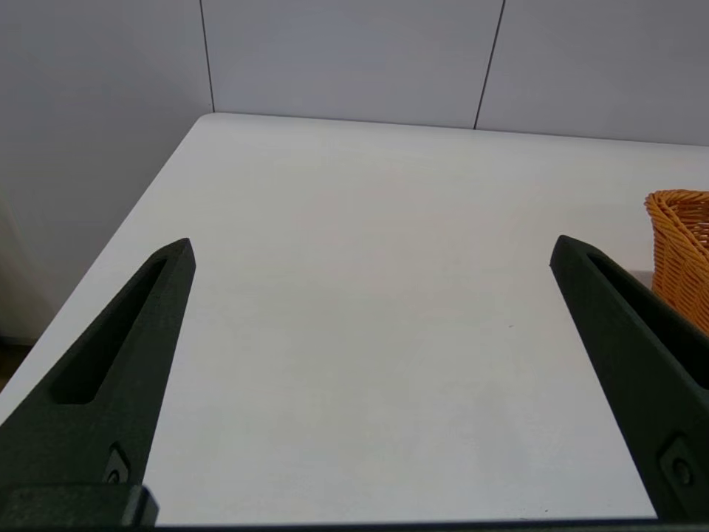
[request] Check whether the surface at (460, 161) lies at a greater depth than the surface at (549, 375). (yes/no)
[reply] yes
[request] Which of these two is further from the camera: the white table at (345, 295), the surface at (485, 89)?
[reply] surface at (485, 89)
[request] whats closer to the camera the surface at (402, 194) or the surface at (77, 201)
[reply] surface at (402, 194)
